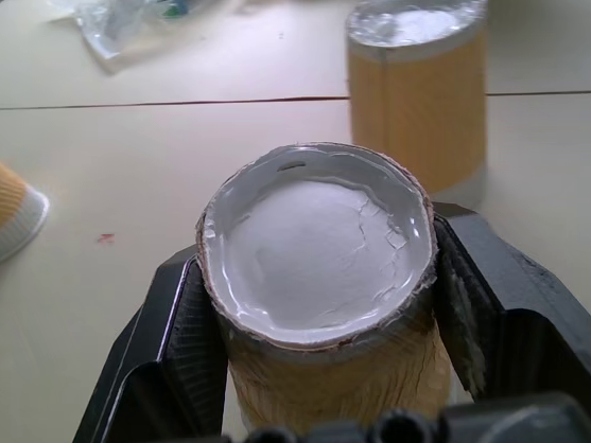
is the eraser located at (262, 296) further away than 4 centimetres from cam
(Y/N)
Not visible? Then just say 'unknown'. unknown
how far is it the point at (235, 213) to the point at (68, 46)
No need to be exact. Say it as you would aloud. Forty-one centimetres.
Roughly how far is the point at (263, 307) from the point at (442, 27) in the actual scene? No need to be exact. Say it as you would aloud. Twelve centimetres.
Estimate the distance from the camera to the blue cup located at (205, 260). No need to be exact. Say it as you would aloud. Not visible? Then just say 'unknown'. unknown
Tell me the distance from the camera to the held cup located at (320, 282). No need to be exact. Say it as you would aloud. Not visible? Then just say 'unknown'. Eight centimetres.
